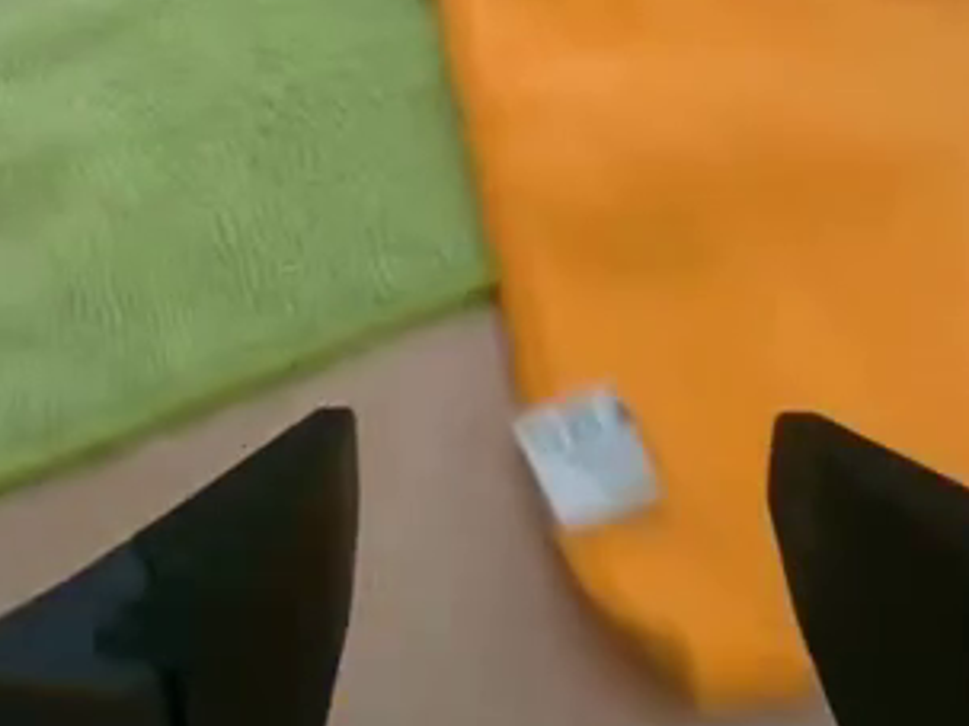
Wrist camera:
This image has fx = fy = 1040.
To place the orange microfiber towel at (957,20) at the small white tag, the robot would have to move it horizontally to the left in the image.
The small white tag is the target; the vertical direction the orange microfiber towel at (957,20) needs to travel in the image is down.
